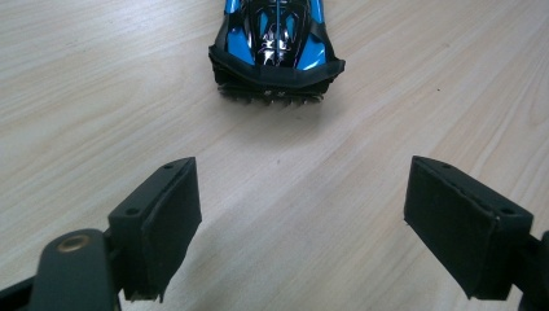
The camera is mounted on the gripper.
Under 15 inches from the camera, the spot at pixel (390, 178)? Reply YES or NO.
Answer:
YES
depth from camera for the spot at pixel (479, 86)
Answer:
Somewhere near 7.9 inches.
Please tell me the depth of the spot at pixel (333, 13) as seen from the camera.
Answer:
Roughly 8.7 inches from the viewpoint.
